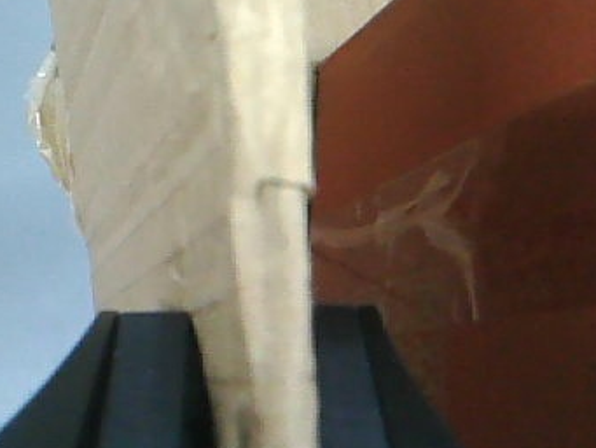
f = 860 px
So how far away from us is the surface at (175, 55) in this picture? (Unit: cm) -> 11.0 cm.
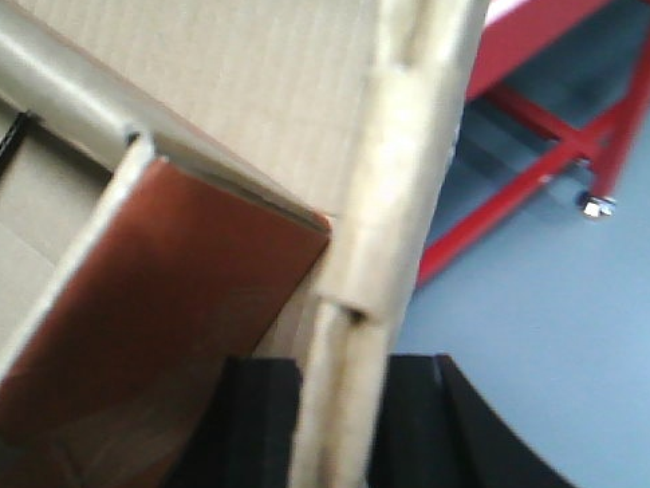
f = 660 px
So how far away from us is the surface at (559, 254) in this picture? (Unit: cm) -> 131.6 cm.
